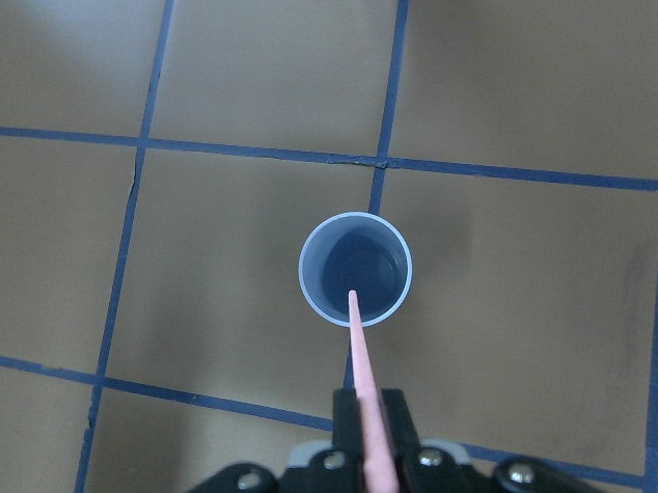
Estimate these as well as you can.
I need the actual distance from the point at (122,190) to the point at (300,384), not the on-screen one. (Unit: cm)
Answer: 26.1cm.
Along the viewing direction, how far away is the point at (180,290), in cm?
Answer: 46.2cm.
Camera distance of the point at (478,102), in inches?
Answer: 17.0in.
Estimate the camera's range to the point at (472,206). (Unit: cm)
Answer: 42.2cm.
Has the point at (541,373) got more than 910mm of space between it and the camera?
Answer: No.
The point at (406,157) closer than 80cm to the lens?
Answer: Yes.
